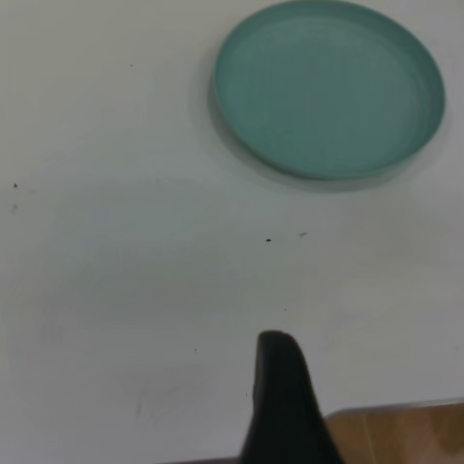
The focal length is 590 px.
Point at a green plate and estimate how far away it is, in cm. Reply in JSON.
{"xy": [327, 88], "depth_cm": 53.2}
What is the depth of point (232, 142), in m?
0.51
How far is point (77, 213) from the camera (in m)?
0.48
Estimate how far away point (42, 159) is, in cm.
50.3
